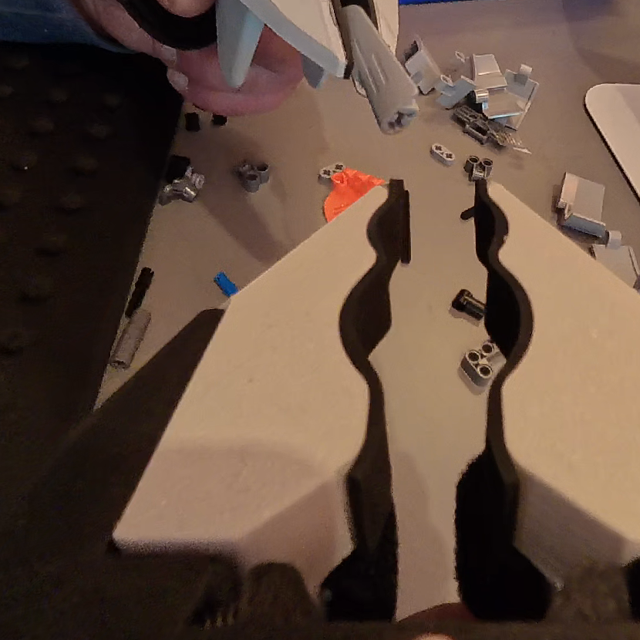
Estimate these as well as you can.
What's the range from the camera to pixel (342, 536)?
3.0 in
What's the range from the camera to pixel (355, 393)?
3.2 in
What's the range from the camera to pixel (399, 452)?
9.8 in
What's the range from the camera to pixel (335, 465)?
2.9 in
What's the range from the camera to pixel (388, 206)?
4.7 in
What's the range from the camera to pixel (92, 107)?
12.2 in
